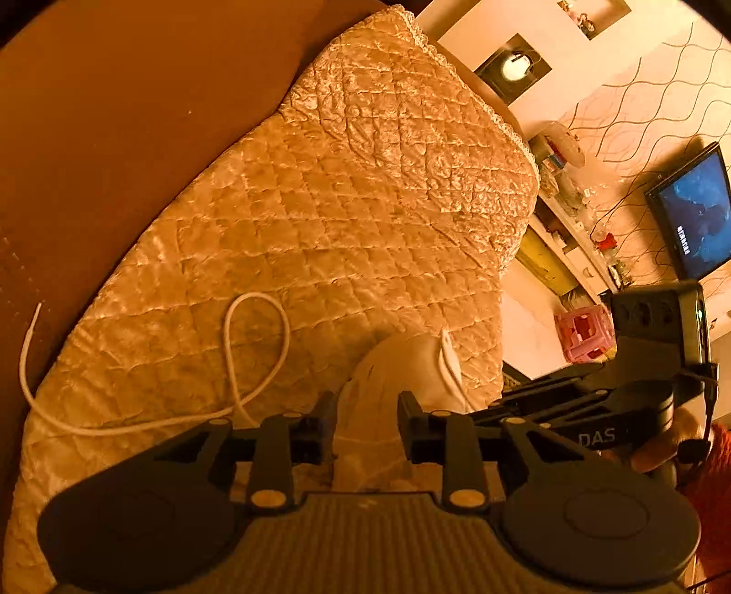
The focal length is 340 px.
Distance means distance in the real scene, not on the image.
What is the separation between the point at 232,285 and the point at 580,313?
1.92 meters

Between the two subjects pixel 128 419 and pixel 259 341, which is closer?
pixel 128 419

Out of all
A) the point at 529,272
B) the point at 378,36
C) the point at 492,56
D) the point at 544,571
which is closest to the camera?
the point at 544,571

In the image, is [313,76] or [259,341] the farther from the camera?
[313,76]

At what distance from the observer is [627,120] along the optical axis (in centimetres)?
117.1

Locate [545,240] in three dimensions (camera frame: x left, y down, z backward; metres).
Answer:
(-0.919, -0.401, -1.557)

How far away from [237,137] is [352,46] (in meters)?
0.25

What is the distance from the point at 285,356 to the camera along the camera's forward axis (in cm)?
28.3

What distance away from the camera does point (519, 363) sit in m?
1.29

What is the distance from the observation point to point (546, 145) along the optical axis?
1.31m

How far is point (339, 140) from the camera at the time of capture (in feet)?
1.60

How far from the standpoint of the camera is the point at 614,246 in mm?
1728

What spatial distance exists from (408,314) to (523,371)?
1.10 metres

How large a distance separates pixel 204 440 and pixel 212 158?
343 millimetres

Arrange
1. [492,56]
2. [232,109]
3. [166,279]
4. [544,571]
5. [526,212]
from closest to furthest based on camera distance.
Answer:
1. [544,571]
2. [166,279]
3. [232,109]
4. [526,212]
5. [492,56]

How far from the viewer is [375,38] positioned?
0.41 meters

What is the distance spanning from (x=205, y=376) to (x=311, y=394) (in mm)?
92

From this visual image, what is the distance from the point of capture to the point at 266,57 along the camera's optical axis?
314 mm

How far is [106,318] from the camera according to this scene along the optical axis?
20.1 centimetres

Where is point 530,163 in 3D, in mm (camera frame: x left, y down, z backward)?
(-338, -322, -597)

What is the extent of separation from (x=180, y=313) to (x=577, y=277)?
2.00m

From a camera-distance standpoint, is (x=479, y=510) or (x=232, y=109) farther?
(x=232, y=109)

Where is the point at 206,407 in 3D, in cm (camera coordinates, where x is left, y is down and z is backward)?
(12.1, 6.7, -22.6)
